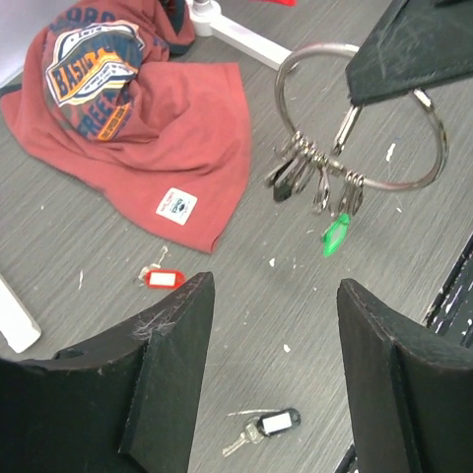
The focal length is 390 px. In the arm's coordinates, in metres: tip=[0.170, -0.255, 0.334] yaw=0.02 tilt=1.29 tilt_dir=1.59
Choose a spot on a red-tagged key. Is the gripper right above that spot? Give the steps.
Red-tagged key: at (158, 278)
Spot straight below the gripper: (280, 363)
Gap right in the image ≈ -0.151 m
Gap up in the image ≈ 0.099 m
Image right, in the arm's axes = (cos(yaw), sin(yaw)) = (cos(0.02), sin(0.02)) = (1.000, 0.020)
Image up, in the arm's axes = (-sin(yaw), cos(yaw)) = (-0.020, 1.000)
Move = gap right × image right + gap up × image up = -0.151 × (1.000, 0.020) + 0.099 × (-0.020, 1.000) = (-0.153, 0.096) m
New position = tip + move = (0.170, -0.255) + (-0.153, 0.096) = (0.017, -0.159) m
Distance to move = √((-0.153)² + 0.096²) = 0.181 m
Lined up (within 0.02 m)? 0.181 ≥ 0.02, so no
